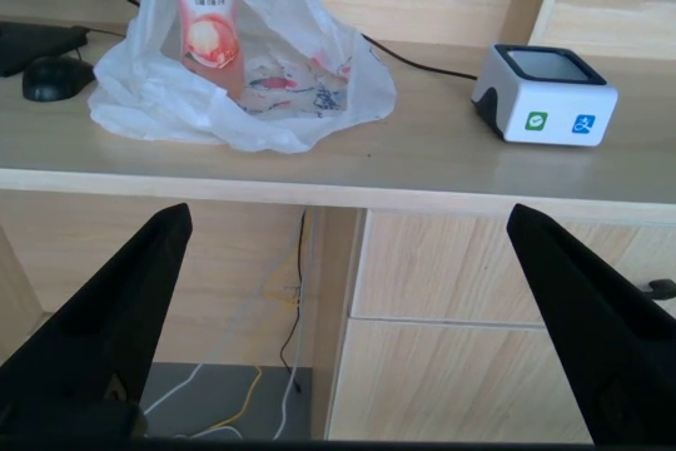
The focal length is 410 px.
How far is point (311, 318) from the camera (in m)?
1.09
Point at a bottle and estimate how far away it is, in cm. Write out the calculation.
Location: (210, 39)
Edge pixels: (181, 51), (239, 48)
Apparent span = √((239 - 181)² + (51 - 48)²) = 58 px
Actual span ≈ 5.7 cm
Distance from the camera = focal length · actual span / apparent span = 410 · 5.7 / 58 = 40.3 cm
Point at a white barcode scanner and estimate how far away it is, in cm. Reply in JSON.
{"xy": [543, 99], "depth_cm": 38.0}
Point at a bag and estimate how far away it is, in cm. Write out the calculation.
Location: (318, 92)
Edge pixels: (97, 76), (389, 76)
Apparent span = 389 - 97 = 292 px
Actual span ≈ 30.0 cm
Distance from the camera = focal length · actual span / apparent span = 410 · 30.0 / 292 = 42.1 cm
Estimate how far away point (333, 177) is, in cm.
33.1
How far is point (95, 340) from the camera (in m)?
0.08
